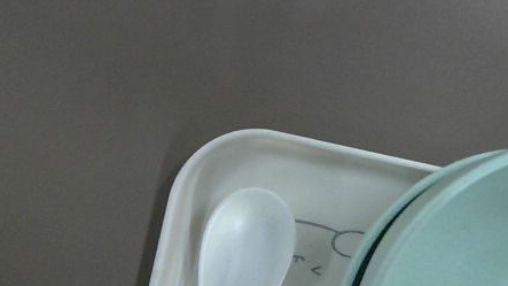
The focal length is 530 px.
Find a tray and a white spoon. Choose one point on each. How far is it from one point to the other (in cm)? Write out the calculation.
Tray: pixel (335, 187), depth ≈ 22.8 cm
White spoon: pixel (247, 250), depth ≈ 21.1 cm
Difference in the image plane ≈ 4.2 cm
Depth difference = 22.8 − 21.1 = 1.7 cm
Straight-line distance = √(difference in the image plane² + depth difference²) = √(4.2² + 1.7²) = 4.5 cm
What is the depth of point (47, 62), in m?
0.22
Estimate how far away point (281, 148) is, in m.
0.22
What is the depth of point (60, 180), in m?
0.22
